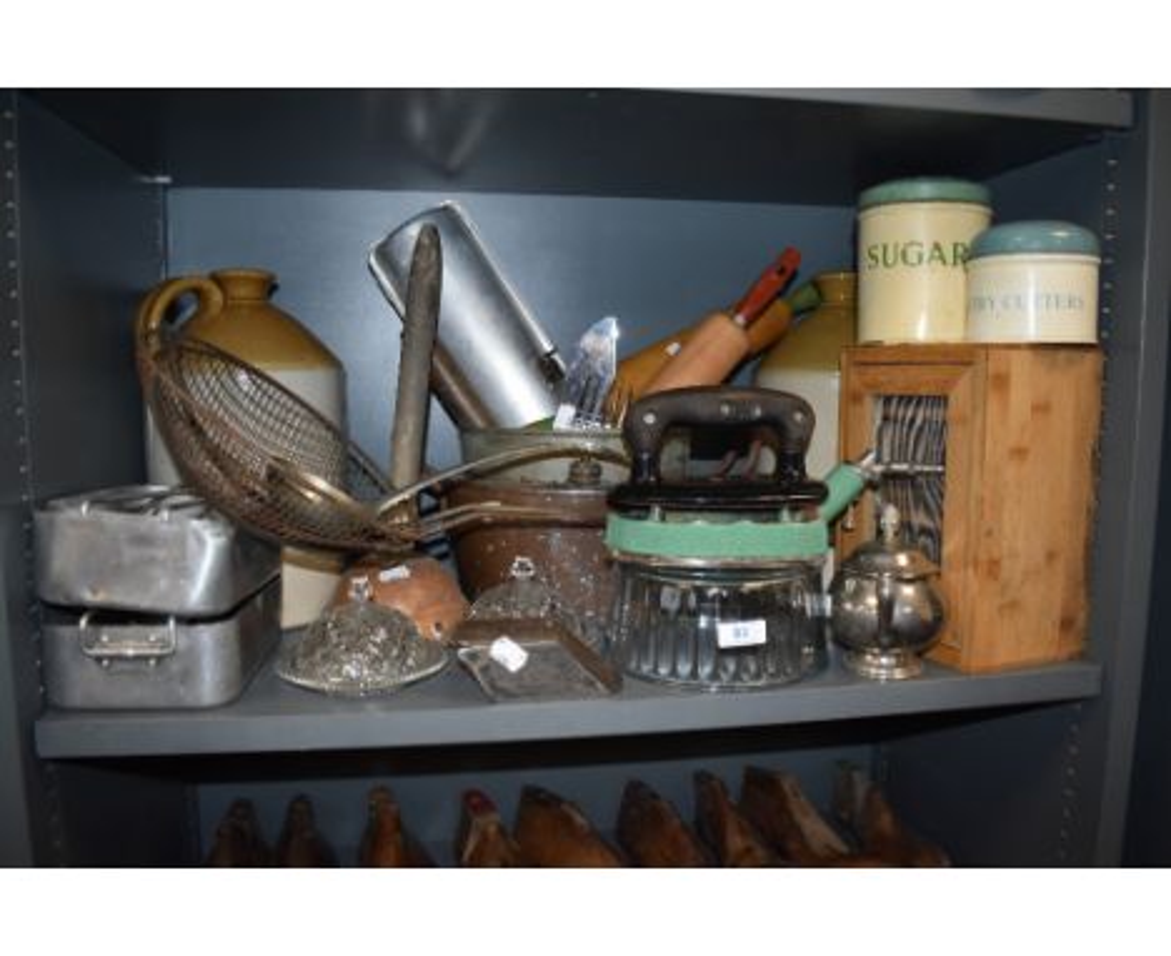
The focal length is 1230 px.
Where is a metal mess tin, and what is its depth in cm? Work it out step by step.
Pixel: (146, 554)
Opposite edges: (36, 541), (278, 566)
Size in pixels = √((278 - 36)² + (566 - 541)²) = 243 px
True size ≈ 23.0 cm
Distance = focal length · true size / size in pixels = 1230 · 23.0 / 243 = 116.4 cm
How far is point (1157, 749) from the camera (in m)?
1.40
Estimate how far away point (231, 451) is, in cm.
120.0
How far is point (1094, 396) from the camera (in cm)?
131.5
